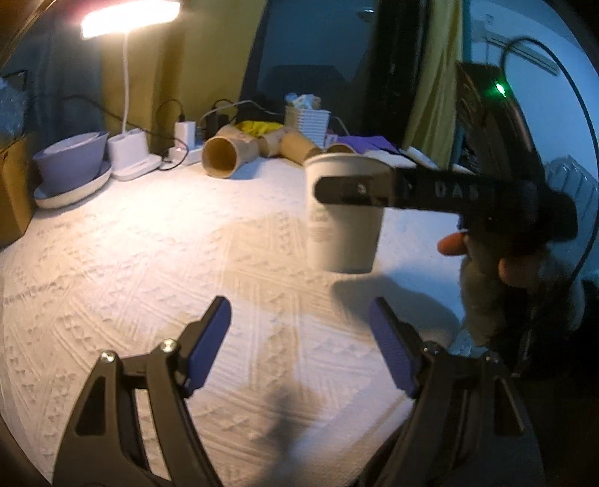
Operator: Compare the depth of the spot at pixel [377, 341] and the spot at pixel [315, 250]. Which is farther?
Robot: spot at pixel [315, 250]
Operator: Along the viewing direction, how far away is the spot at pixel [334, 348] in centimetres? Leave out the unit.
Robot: 15.4
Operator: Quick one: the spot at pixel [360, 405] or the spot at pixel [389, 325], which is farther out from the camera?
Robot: spot at pixel [360, 405]
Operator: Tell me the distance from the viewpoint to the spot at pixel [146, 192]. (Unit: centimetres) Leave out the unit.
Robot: 29.5
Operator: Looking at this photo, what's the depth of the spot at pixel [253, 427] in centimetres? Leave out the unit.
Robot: 9.8
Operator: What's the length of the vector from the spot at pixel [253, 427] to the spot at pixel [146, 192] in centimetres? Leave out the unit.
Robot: 34.2
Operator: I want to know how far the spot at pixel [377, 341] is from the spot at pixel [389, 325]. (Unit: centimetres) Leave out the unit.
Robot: 1.8
